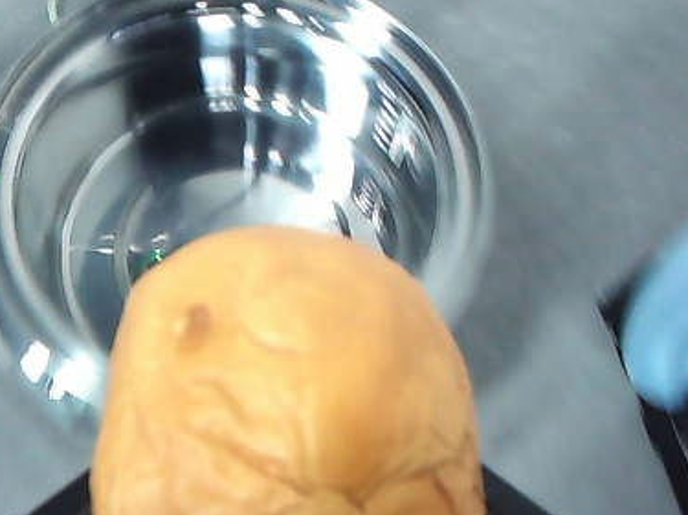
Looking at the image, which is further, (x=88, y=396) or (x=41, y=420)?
(x=41, y=420)

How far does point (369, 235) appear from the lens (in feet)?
1.582

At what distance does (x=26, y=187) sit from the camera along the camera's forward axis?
15.37 inches

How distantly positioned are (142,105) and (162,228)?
0.073 metres

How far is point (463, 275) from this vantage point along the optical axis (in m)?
0.377

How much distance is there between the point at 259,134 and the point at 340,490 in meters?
0.402

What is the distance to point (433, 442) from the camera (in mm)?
95

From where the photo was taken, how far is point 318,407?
90mm

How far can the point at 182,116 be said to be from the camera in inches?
17.90

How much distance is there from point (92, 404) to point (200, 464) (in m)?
0.270

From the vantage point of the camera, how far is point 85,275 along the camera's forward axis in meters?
0.447

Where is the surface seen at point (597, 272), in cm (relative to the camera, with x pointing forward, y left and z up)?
(53.1, -15.7, -0.9)

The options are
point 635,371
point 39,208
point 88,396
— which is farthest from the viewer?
point 635,371

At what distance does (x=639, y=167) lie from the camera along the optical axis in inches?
22.15

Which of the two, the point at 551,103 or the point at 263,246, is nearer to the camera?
the point at 263,246

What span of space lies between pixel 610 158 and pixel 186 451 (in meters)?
0.517

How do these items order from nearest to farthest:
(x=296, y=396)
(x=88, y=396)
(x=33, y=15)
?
(x=296, y=396)
(x=88, y=396)
(x=33, y=15)

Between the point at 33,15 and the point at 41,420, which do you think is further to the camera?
the point at 33,15

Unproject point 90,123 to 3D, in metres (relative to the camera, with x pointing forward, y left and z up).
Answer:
(0.417, 0.129, 0.068)

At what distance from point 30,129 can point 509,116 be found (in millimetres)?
318

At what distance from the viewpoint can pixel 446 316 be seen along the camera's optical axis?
37.0 centimetres

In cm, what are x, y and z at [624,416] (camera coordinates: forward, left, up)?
(49.8, -16.4, -9.4)

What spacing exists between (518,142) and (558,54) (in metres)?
0.078
